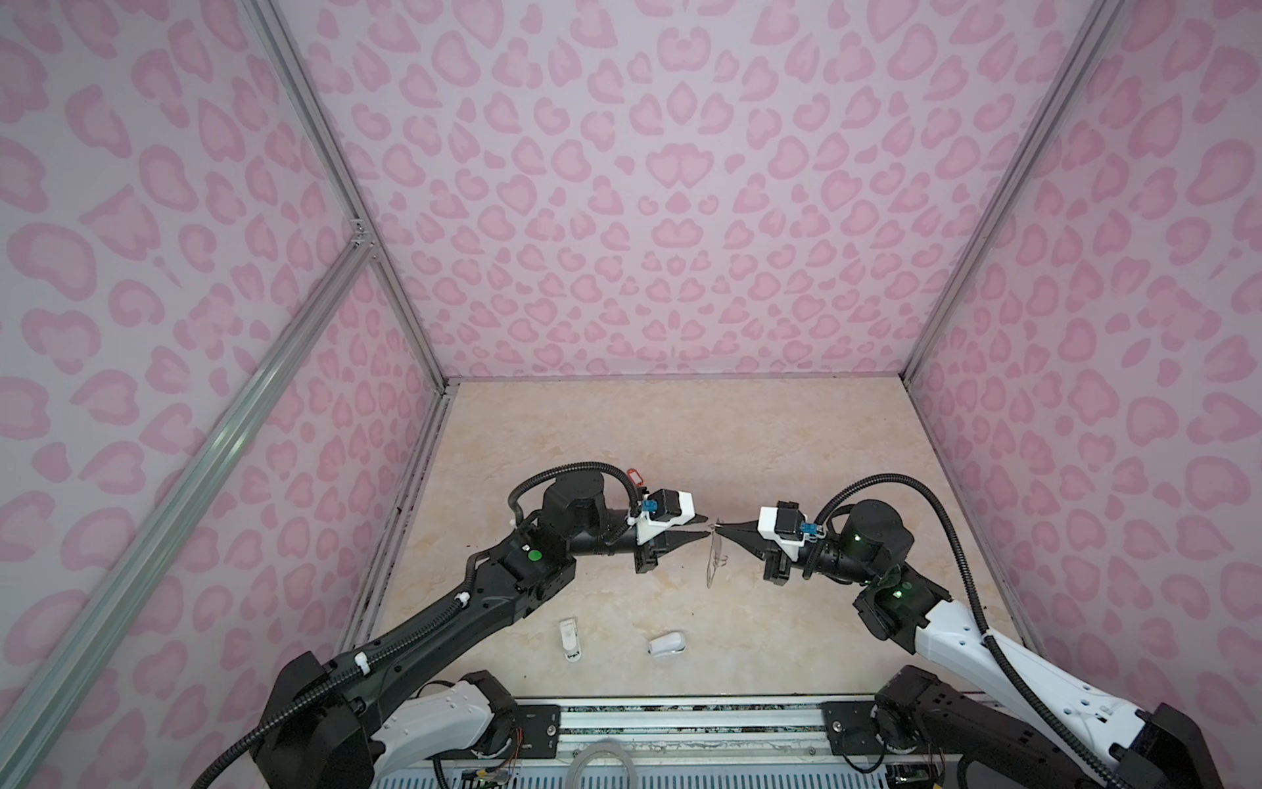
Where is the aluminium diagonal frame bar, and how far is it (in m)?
(228, 422), 0.637 m
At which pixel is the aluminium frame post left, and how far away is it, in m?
(298, 76), 0.740 m
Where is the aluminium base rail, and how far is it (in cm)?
(532, 741), 73.7 cm
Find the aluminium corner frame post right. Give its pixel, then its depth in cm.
(1103, 12), 69.2 cm
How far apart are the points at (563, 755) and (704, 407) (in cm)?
73.6
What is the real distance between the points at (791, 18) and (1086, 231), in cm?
56.0
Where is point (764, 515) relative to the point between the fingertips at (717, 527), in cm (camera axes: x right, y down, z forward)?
4.2, -3.6, -9.7
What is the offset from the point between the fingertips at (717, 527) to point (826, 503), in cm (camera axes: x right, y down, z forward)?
10.8, -5.4, -11.9
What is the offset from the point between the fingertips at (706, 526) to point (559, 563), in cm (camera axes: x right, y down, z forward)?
-18.1, 1.9, -10.9
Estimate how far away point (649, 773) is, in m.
0.719
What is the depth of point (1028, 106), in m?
0.805
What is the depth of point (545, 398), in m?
1.199
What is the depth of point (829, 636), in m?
0.842
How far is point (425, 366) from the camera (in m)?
1.192
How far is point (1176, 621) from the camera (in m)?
0.659
